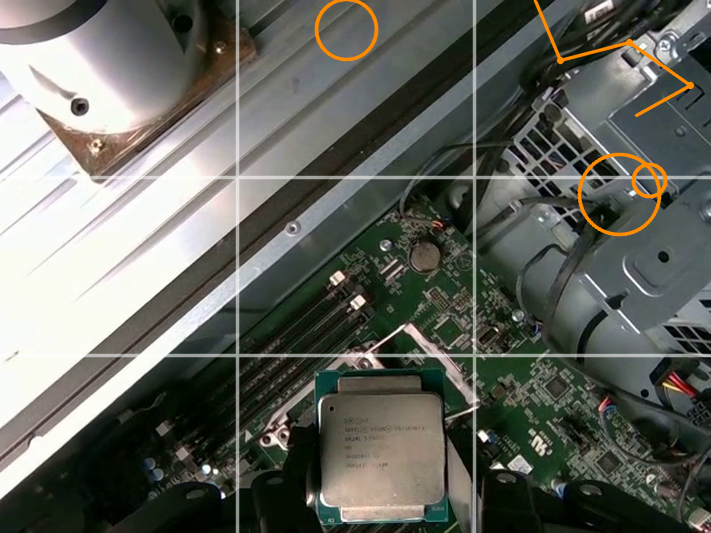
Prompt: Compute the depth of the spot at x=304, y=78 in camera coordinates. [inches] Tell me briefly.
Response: The depth is 13.0 inches.

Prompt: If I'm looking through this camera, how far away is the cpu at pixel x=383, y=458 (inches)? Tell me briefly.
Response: That's 5.7 inches.

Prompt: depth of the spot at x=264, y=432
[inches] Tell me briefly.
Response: About 11.5 inches from the camera.

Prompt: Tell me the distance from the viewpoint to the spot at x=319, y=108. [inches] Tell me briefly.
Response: It's 12.9 inches away.

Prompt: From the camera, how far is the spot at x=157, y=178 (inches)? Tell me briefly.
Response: Depth: 12.9 inches.

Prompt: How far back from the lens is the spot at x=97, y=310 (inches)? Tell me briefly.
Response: I'd say 12.6 inches.

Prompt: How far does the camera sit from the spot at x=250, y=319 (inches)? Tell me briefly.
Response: It's roughly 10.9 inches from the lens.

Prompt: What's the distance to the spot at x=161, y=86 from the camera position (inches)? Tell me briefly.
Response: Looks like 12.0 inches.

